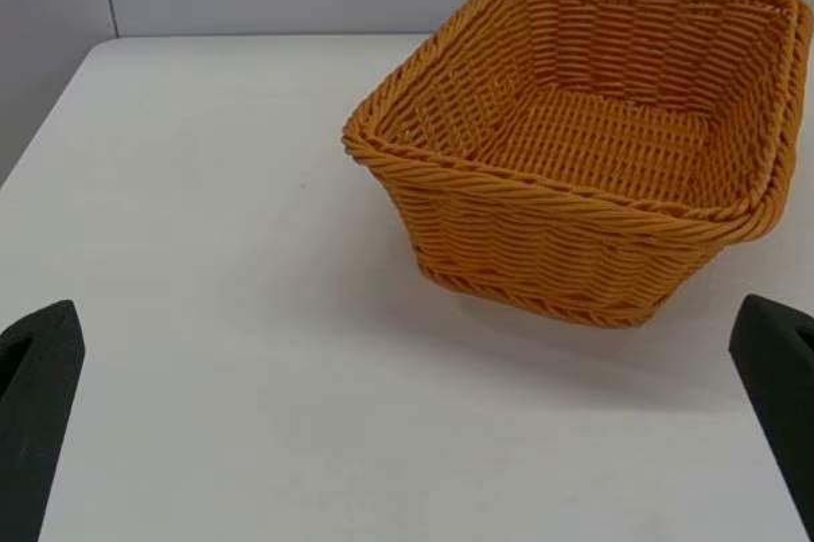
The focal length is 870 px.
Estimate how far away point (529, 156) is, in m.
0.535
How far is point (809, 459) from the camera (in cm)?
10.3
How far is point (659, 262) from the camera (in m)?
0.381
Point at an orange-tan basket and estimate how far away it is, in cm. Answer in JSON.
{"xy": [585, 135], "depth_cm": 55.7}
